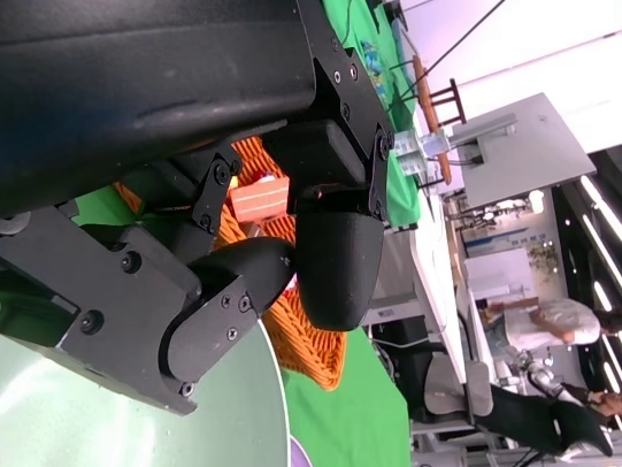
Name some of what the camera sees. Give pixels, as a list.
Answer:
- basket (307, 335)

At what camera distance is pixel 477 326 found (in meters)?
2.540

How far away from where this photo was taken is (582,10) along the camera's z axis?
1623mm

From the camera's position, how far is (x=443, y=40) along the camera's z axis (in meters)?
1.839

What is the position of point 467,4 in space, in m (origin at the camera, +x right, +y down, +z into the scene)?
(0.611, -0.897, 1.728)

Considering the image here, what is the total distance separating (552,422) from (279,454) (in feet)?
6.890

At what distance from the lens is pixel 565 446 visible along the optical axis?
184.2cm

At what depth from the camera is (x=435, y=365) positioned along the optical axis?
1980 mm

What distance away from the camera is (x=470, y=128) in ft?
4.973

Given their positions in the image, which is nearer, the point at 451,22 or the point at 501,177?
the point at 501,177

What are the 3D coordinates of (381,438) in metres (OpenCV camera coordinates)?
(0.112, 0.327, 0.713)

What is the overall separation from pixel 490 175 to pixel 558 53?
2.569 ft

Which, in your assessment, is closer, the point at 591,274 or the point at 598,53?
the point at 598,53

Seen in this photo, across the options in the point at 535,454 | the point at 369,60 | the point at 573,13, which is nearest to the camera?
the point at 369,60

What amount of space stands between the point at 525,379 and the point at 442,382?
0.805 metres

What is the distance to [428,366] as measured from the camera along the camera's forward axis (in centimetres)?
198.7

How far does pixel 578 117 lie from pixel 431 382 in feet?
4.389

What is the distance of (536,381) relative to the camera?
2.153 metres
